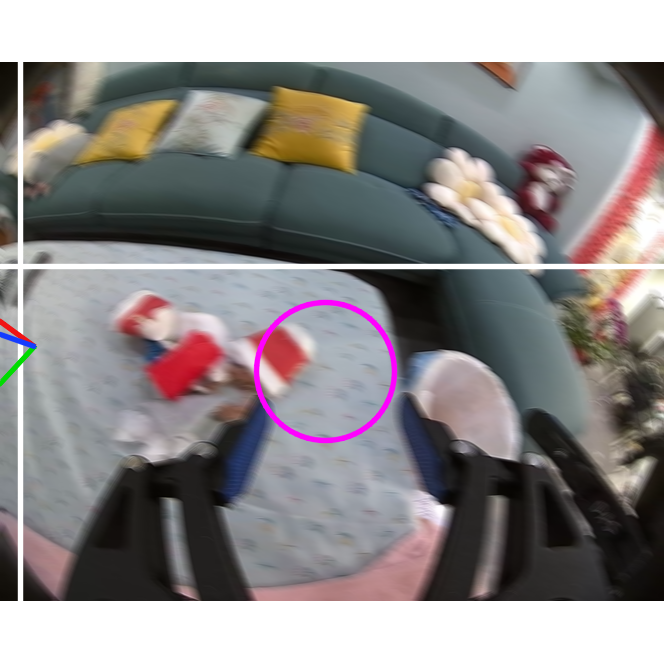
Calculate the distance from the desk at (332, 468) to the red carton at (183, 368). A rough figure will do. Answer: 218 mm
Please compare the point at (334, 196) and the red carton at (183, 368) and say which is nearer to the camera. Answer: The red carton at (183, 368)
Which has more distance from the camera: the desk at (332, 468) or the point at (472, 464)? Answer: The desk at (332, 468)
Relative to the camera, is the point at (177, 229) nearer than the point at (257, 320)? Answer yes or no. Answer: No
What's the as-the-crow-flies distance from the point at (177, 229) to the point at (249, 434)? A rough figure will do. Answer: 870 mm
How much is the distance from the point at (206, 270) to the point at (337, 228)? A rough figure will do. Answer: 495 mm
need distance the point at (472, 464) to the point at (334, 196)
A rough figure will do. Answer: 888 mm
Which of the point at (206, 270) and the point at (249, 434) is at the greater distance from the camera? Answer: The point at (206, 270)
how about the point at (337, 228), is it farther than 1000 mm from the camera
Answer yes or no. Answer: No
